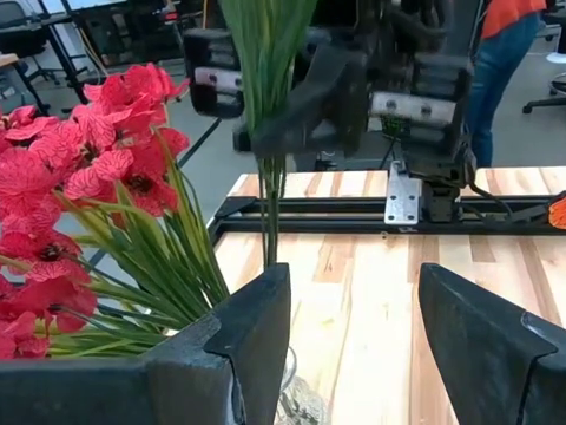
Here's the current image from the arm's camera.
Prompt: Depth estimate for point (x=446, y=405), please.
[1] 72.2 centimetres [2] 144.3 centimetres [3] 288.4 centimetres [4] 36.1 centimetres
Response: [4]

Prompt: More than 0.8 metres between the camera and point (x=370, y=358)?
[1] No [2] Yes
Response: [1]

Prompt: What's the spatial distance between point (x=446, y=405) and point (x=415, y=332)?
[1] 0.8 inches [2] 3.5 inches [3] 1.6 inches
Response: [2]

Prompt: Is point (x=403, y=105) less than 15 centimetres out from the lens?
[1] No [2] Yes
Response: [1]

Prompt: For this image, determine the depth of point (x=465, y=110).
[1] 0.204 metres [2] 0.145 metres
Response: [1]

